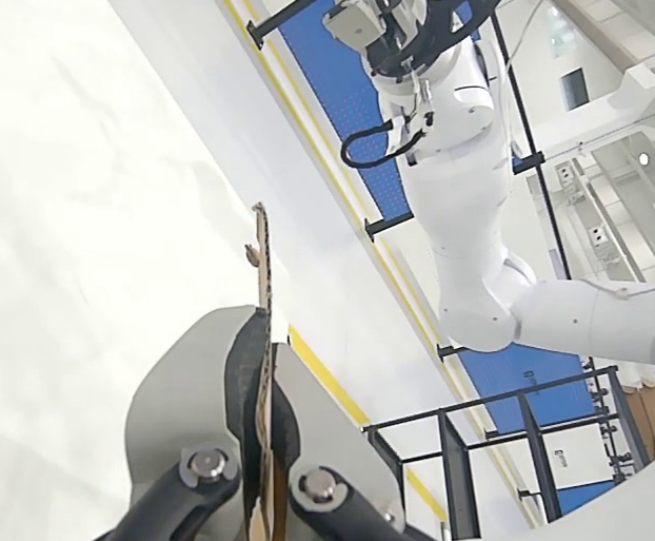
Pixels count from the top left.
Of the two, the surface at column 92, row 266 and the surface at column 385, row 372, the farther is the surface at column 385, row 372.
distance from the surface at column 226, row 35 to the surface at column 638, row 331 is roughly 2.60 m
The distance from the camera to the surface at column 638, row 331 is 0.57 m.
